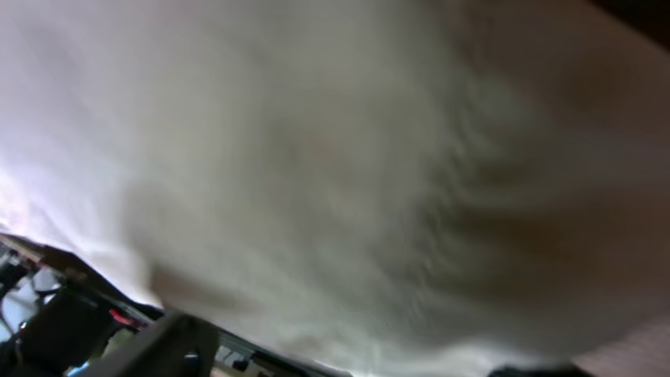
The Euclidean distance from the surface at (445, 301) to the surface at (76, 303) measures 36.6 cm.
The nearer to the camera, of the surface at (225, 305) and the surface at (445, 301), is the surface at (445, 301).
The surface at (117, 324) lies at roughly 33.3 cm from the camera.
The distance separating the surface at (225, 305) and the surface at (479, 339) is roughly 7.7 cm.
